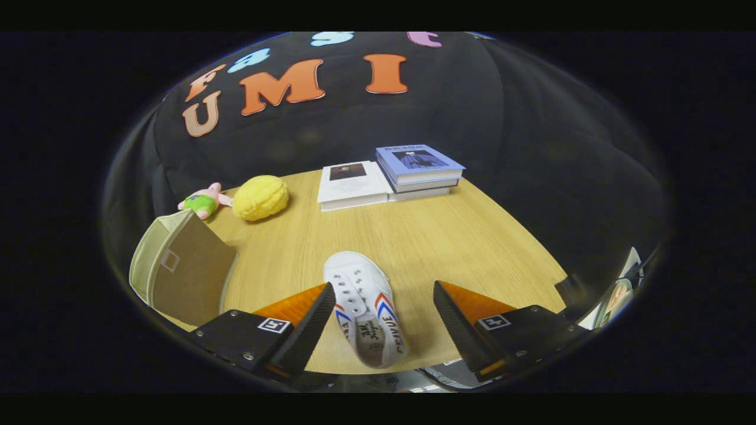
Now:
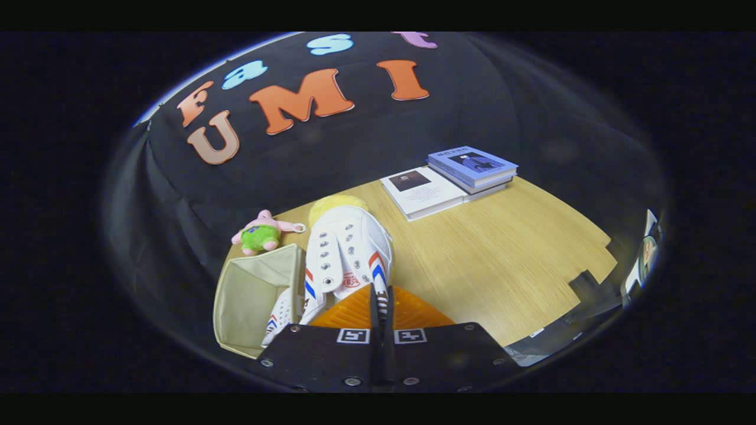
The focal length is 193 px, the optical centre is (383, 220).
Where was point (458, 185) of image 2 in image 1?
[390, 181]
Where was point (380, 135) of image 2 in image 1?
[341, 125]
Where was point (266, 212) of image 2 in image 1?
[216, 185]
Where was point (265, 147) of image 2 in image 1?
[237, 126]
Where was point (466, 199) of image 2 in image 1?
[392, 198]
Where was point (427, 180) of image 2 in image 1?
[363, 173]
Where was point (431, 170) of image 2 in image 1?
[376, 164]
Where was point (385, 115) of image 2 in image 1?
[354, 106]
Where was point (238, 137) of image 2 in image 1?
[218, 115]
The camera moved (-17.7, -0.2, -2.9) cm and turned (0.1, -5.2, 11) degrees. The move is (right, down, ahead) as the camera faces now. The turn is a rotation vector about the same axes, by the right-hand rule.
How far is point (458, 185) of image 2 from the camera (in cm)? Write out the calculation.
In image 1: (390, 181)
Lens distortion: too large to triangulate
Estimated depth: about 52.0 cm
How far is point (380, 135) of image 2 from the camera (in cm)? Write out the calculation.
In image 1: (341, 125)
Lens distortion: too large to triangulate
Estimated depth: about 73.6 cm
